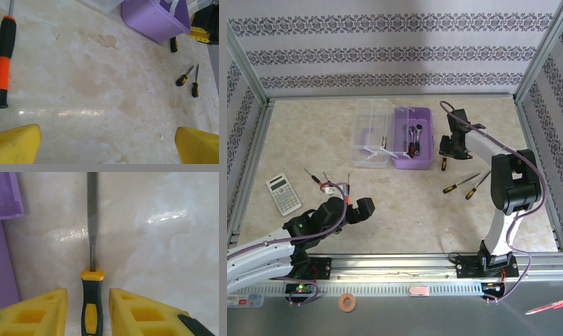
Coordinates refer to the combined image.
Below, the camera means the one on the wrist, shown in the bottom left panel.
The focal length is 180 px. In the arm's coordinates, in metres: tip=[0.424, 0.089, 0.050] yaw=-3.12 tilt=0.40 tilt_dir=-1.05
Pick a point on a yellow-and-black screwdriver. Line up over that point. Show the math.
Yellow-and-black screwdriver: at (92, 300)
Where the gripper would land: (96, 277)
Offset right in the picture ≈ -0.002 m
Offset up in the picture ≈ -0.017 m
Picture right, in the arm's axes = (cos(yaw), sin(yaw)) = (cos(-3.12), sin(-3.12)) = (-1.000, -0.022)
Picture up, in the arm's axes = (-sin(yaw), cos(yaw)) = (0.022, -1.000)
Move = offset right · picture right + offset up · picture up = -0.002 · (-1.000, -0.022) + (-0.017) · (0.022, -1.000) = (0.002, 0.017) m
Goal = tip + move = (0.424, 0.089) + (0.002, 0.017) = (0.426, 0.106) m
Length of the move = √(0.002² + 0.017²) = 0.017 m
Lined up before moving (within 0.02 m)? 0.017 < 0.02, so yes
